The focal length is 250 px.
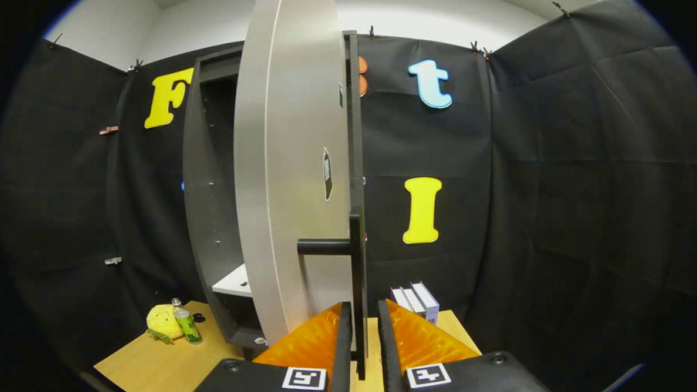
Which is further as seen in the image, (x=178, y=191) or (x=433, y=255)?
(x=433, y=255)

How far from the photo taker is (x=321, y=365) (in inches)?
3.03

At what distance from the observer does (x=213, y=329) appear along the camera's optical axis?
666mm

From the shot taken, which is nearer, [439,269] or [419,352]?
[419,352]

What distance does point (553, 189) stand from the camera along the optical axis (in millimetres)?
640

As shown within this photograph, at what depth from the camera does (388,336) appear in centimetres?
9.7

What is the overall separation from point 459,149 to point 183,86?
3.786ft

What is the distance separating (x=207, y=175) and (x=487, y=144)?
1.00 meters

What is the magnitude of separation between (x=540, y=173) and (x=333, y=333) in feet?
3.02

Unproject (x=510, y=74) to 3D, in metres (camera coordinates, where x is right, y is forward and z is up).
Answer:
(0.661, 0.771, 0.584)

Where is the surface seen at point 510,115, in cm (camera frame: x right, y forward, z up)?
(64.4, 81.7, 37.2)

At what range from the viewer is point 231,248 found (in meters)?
0.59

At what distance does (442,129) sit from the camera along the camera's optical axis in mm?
913

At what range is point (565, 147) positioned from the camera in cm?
57.7

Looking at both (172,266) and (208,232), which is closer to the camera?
(208,232)

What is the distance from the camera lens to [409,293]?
1.998 feet

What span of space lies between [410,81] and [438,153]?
356 mm

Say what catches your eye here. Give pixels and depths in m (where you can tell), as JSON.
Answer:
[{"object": "wooden bench", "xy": [158, 370]}, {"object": "shoe cabinet", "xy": [212, 200], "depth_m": 0.523}]
